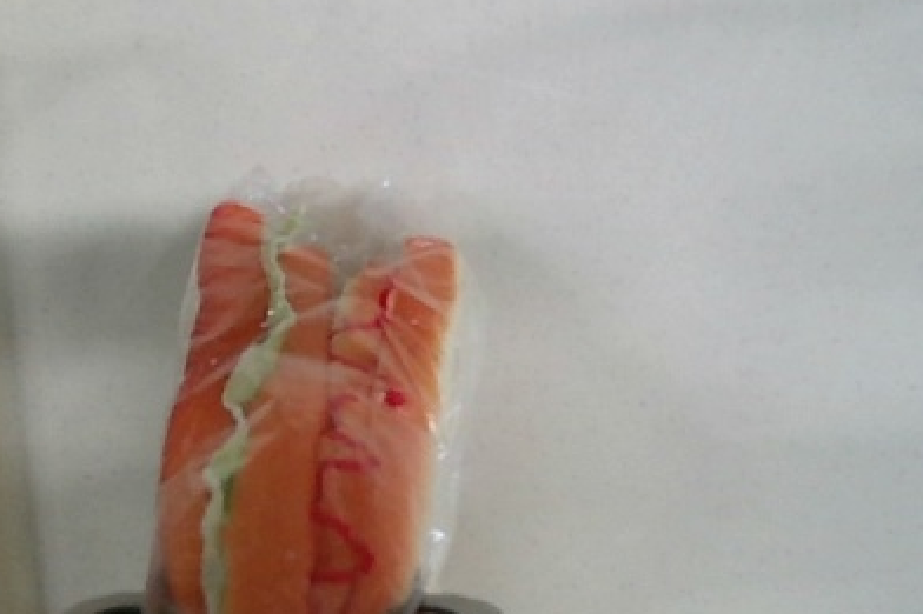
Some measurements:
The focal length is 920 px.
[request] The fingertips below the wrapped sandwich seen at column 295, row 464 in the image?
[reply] yes
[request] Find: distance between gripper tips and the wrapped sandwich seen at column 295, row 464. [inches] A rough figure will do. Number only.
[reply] 2
